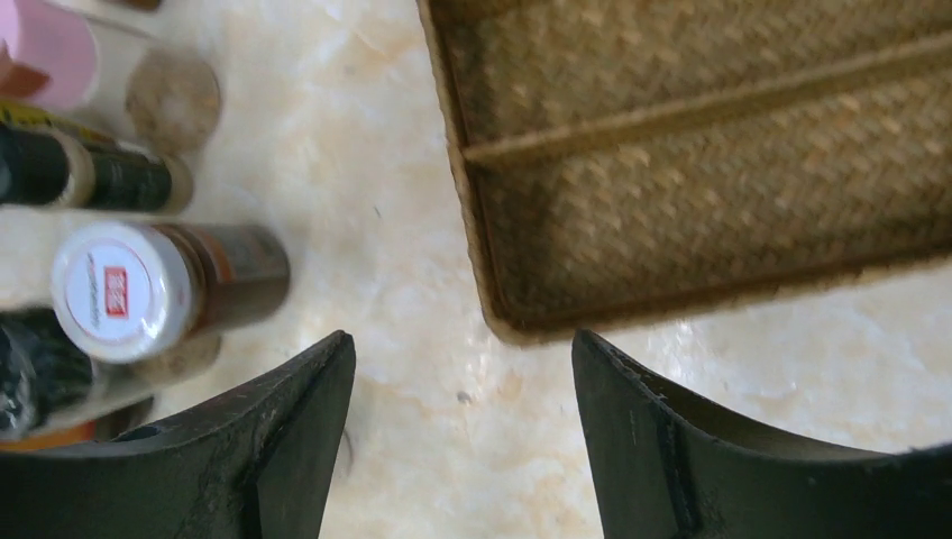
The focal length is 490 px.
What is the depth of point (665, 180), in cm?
25.3
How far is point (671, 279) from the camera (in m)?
0.255
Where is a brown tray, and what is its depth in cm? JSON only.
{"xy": [702, 143], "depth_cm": 24.8}
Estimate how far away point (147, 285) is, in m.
0.202
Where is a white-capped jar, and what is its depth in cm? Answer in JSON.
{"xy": [163, 283], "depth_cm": 20.2}
